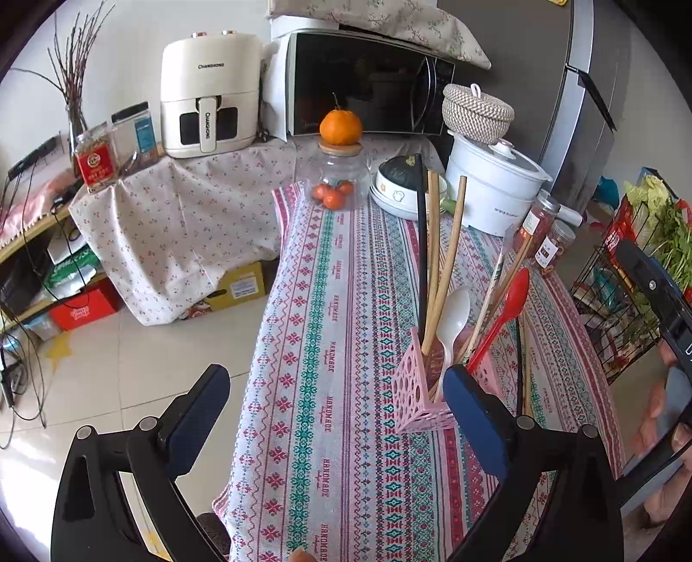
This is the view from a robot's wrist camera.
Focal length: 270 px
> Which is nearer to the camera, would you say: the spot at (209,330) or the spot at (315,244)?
the spot at (315,244)
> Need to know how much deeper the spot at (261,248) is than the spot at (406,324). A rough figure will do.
35 centimetres
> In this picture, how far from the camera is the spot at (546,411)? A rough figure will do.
26 centimetres
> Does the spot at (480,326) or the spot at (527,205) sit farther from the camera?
the spot at (527,205)
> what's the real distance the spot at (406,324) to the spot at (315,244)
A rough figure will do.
20 centimetres
